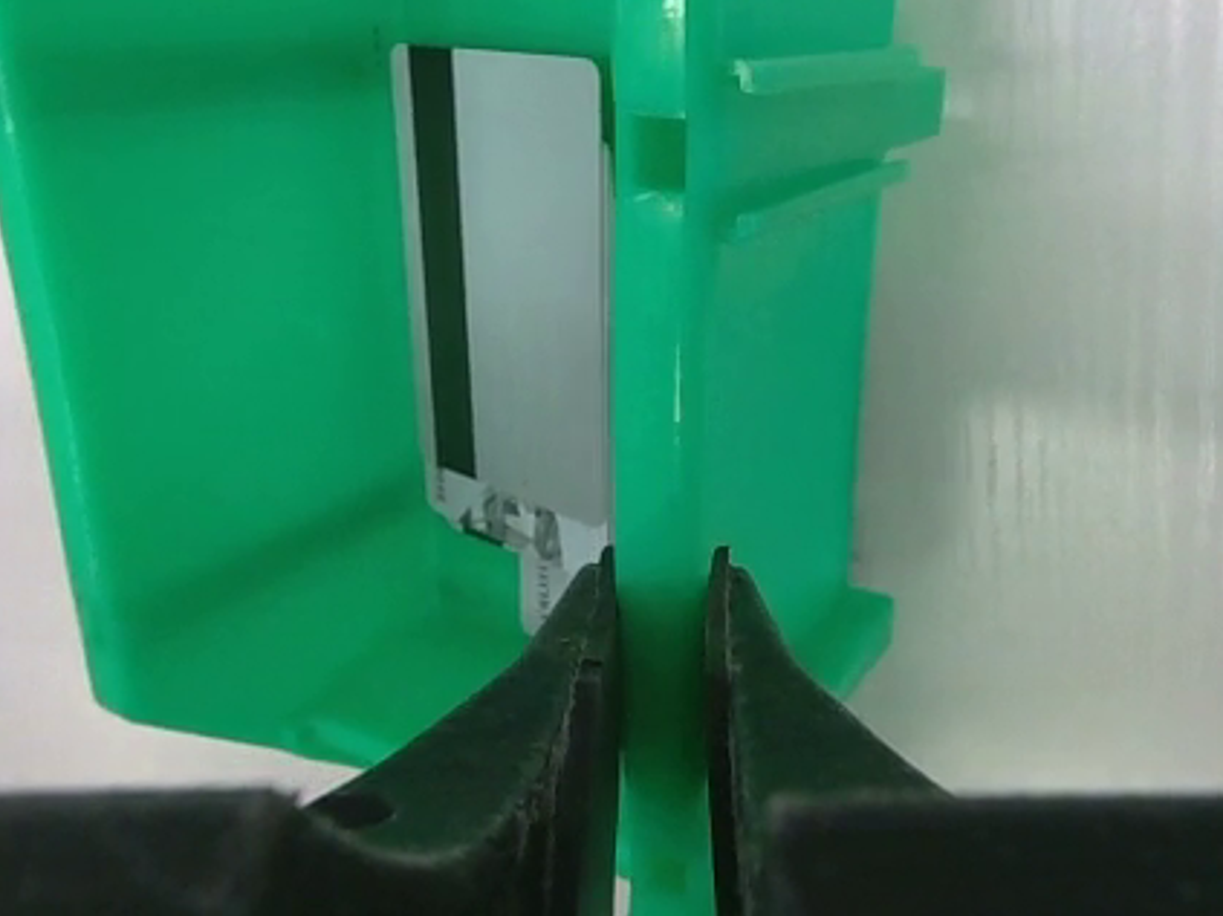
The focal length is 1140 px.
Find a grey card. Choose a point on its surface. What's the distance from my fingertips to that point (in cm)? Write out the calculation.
Where the fingertips would meet: at (669, 593), depth ≈ 14.9 cm
Grey card: at (510, 296), depth ≈ 21.1 cm
Ahead = object depth - fingertip depth = 21.1 - 14.9 = 6.2 cm
Right of the fingertips ≈ -3.2 cm
Down from the fingertips ≈ -4.7 cm
Distance = √(ahead² + right² + down²) = √(6.2² + (-3.2)² + (-4.7)²) = 8.4 cm
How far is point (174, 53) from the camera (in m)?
0.18
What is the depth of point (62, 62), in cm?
16.2
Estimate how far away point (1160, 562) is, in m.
0.20
